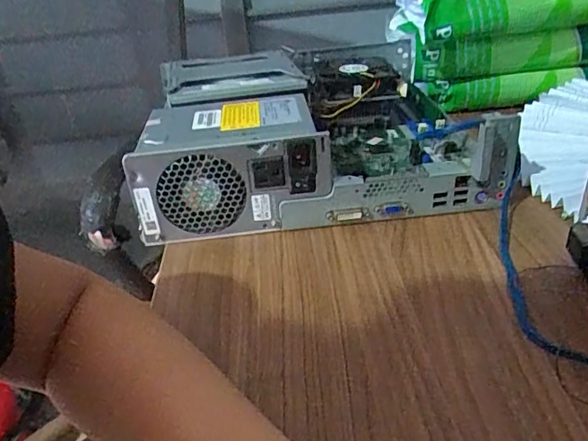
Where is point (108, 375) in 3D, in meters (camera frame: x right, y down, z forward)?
(-0.094, 0.079, 0.262)

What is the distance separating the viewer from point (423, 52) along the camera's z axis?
2.067 feet

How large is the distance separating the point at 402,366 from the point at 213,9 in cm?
143.6

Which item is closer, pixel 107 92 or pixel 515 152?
pixel 515 152

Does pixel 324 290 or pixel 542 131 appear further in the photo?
pixel 542 131

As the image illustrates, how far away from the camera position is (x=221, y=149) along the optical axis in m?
0.421

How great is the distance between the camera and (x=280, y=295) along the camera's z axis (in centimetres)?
38.7

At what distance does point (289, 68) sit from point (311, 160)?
0.206 meters

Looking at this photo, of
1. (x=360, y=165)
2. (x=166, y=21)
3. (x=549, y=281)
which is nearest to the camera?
(x=549, y=281)

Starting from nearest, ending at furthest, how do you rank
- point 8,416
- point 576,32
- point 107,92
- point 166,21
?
point 576,32
point 166,21
point 8,416
point 107,92

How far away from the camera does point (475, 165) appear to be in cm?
44.0

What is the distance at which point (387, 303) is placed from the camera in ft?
1.228

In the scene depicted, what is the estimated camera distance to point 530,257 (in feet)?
1.301

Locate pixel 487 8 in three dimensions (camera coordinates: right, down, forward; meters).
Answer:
(0.203, -0.223, 0.542)

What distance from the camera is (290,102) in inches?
19.35

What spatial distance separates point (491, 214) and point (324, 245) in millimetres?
152

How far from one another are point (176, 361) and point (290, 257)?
7.24 inches

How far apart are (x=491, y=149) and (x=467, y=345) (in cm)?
18.1

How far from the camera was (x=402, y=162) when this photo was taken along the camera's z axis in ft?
1.838

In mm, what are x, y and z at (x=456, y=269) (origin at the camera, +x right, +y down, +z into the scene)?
(125, 38, 398)

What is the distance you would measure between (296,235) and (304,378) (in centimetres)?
16.3

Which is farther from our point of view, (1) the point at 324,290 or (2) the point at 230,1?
(2) the point at 230,1

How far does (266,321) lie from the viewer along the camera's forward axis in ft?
1.196
